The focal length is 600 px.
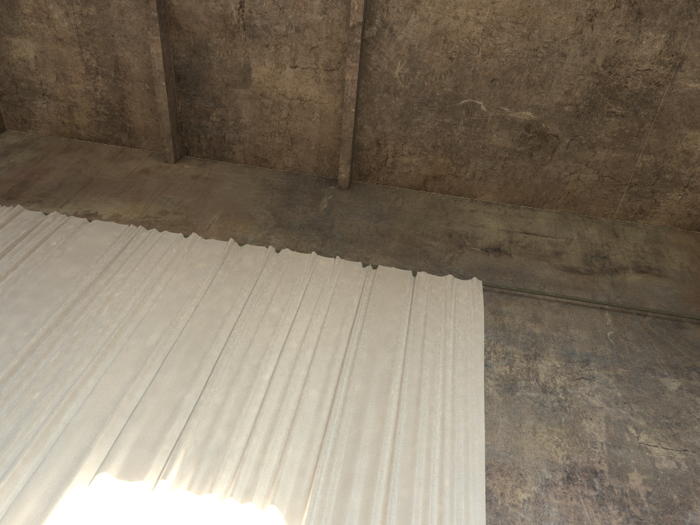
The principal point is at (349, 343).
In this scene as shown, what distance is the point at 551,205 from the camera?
34.9 ft

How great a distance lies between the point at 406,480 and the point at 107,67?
352 inches

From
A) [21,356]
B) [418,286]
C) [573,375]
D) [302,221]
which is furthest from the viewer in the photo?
[302,221]

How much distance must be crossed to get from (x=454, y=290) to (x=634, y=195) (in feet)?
14.2

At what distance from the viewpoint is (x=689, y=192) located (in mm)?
10092

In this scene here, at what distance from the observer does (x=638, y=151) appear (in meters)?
9.80

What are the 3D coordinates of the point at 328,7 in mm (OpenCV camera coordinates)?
(-329, -5149, 9190)

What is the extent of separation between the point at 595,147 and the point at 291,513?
797 centimetres

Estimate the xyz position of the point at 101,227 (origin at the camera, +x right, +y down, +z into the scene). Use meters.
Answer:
(-3.61, -1.69, 8.73)

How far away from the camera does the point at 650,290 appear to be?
8.95 metres

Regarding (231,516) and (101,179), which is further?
(101,179)

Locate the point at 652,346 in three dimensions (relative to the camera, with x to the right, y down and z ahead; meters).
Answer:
(3.99, 0.04, 7.92)

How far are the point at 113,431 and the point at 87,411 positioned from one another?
37cm

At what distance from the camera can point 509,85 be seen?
9481 mm

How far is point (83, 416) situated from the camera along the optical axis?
5993 millimetres

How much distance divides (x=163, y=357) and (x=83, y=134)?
661cm

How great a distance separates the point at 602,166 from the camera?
10.0 m

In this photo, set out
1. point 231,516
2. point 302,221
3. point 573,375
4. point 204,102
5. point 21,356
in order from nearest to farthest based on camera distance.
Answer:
point 231,516 < point 21,356 < point 573,375 < point 302,221 < point 204,102

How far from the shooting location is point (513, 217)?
1038 cm

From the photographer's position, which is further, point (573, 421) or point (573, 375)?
point (573, 375)

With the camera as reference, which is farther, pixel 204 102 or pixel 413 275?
pixel 204 102

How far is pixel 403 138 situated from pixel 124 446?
7.09 m

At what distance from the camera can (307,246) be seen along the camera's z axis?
29.9 feet
